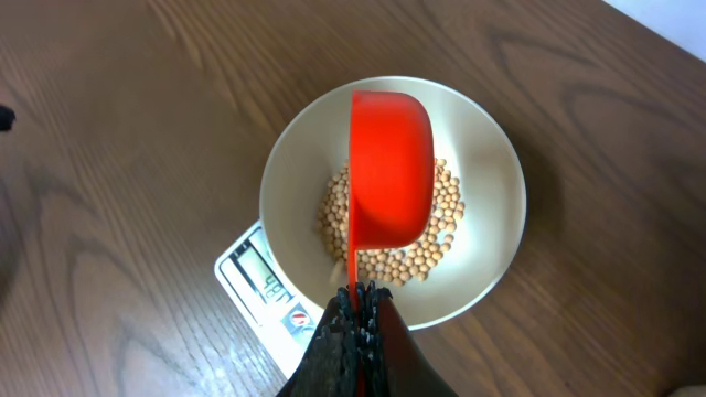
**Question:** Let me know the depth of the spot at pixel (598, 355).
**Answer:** 27.4 centimetres.

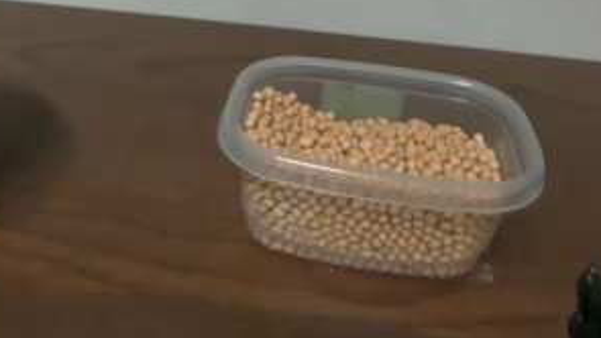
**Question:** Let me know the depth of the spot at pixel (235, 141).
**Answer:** 31.5 centimetres.

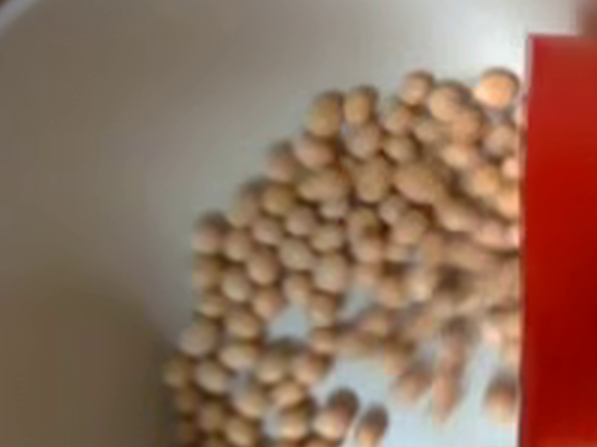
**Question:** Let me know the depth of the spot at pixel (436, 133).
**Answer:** 18.9 centimetres.

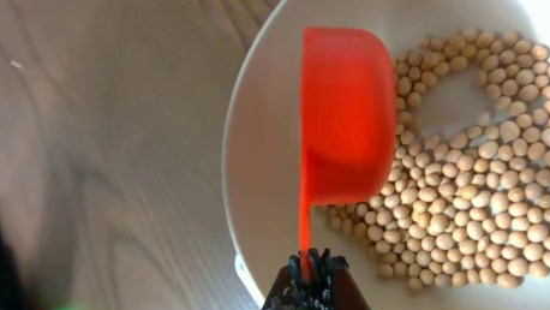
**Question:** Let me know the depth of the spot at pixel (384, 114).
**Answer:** 11.9 centimetres.

